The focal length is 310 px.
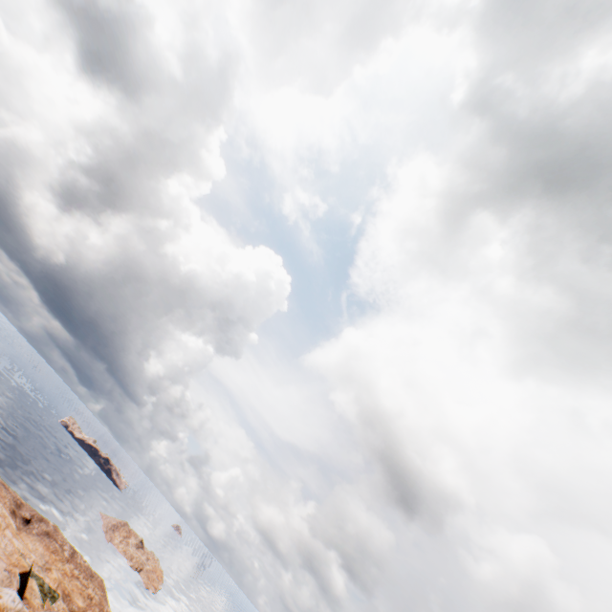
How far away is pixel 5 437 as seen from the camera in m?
75.8

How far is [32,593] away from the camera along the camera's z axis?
2811 centimetres

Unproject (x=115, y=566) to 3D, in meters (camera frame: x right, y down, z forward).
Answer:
(-47.93, 65.46, 76.88)

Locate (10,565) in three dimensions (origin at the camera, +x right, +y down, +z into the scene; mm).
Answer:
(-23710, 20866, 24594)

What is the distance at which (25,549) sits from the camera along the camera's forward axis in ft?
92.0

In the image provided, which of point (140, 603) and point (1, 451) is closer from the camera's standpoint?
point (1, 451)

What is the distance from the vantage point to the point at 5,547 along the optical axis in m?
25.5

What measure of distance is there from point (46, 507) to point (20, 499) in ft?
143

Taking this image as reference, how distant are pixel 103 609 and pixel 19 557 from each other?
22.7 metres

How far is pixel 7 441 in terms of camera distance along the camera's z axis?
75062 millimetres

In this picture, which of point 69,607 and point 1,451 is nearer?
point 69,607

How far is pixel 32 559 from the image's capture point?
91.2ft

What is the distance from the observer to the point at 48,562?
35.2 metres

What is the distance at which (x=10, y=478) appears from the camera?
2478 inches

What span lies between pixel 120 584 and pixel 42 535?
5276cm

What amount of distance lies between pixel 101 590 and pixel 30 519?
603 inches

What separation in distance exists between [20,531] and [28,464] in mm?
58224

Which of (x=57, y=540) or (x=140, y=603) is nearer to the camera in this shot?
(x=57, y=540)

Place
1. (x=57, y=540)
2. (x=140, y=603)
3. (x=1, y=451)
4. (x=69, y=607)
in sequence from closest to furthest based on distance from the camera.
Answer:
(x=69, y=607)
(x=57, y=540)
(x=1, y=451)
(x=140, y=603)

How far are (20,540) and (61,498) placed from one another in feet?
221

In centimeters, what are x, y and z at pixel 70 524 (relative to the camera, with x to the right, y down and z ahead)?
(-5522, 5119, 7169)

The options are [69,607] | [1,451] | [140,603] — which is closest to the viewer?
[69,607]

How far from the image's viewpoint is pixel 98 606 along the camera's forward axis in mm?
39156
